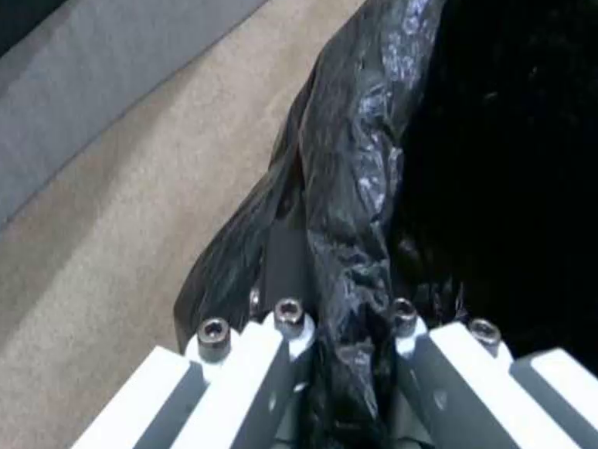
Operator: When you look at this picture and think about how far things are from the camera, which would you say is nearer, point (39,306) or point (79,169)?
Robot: point (39,306)
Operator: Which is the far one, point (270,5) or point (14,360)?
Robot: point (270,5)
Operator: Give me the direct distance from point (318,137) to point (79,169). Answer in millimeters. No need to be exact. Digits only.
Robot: 537
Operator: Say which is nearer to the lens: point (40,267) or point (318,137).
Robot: point (318,137)
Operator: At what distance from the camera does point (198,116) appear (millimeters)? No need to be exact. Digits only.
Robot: 619
